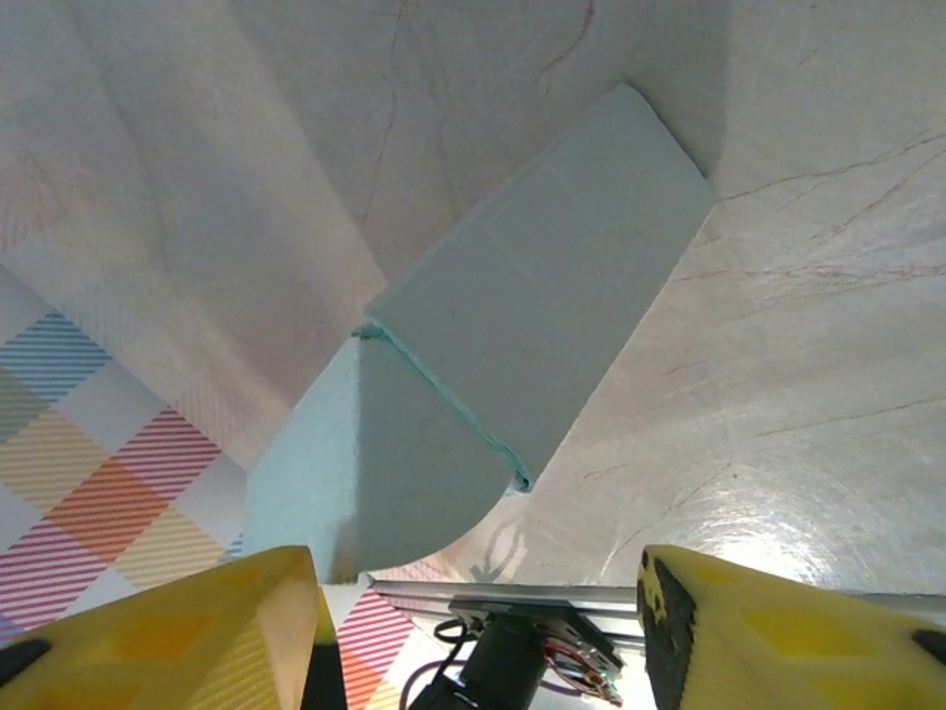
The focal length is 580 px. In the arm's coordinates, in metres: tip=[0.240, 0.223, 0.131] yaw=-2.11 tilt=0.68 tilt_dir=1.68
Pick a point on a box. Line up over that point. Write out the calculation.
Box: at (518, 333)
Where the gripper would land: (548, 460)
Error right in the picture ≈ -0.015 m
Error up in the picture ≈ 0.015 m
Picture right, in the arm's axes = (cos(yaw), sin(yaw)) = (cos(-2.11), sin(-2.11)) = (-0.513, -0.858)
Picture up, in the arm's axes = (-sin(yaw), cos(yaw)) = (0.858, -0.513)
Move = error right × picture right + error up × picture up = -0.015 × (-0.513, -0.858) + 0.015 × (0.858, -0.513) = (0.021, 0.005) m
Target = tip + move = (0.240, 0.223) + (0.021, 0.005) = (0.261, 0.228) m
Length of the move = √(0.021² + 0.005²) = 0.022 m
Already lined up (within 0.02 m)? 0.022 ≥ 0.02, so no
